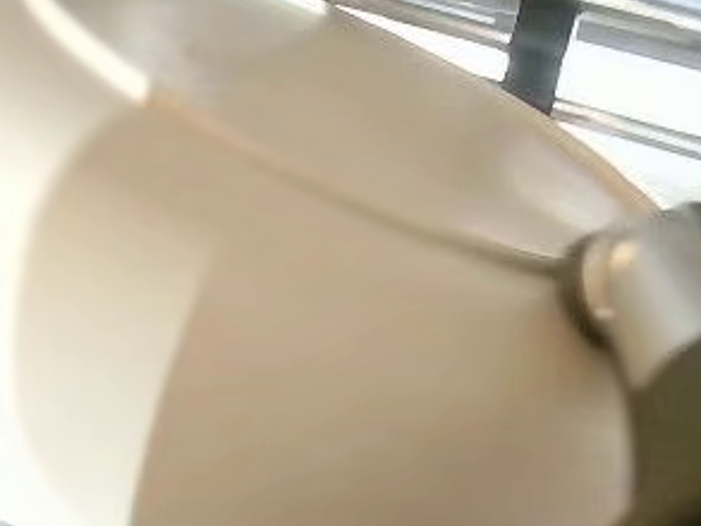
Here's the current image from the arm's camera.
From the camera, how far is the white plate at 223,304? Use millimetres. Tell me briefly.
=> 83 mm.
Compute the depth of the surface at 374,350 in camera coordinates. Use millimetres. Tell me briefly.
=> Depth: 82 mm.
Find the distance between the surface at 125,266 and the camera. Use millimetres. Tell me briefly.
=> The camera is 84 mm from the surface at 125,266.
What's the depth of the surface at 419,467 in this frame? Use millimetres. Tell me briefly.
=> It's roughly 79 mm from the lens.
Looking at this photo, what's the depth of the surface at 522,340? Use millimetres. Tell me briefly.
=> Roughly 85 mm.
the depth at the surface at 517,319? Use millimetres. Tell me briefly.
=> Around 87 mm.
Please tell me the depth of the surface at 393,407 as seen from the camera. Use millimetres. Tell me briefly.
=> I'd estimate 80 mm.
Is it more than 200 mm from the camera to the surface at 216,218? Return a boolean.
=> false
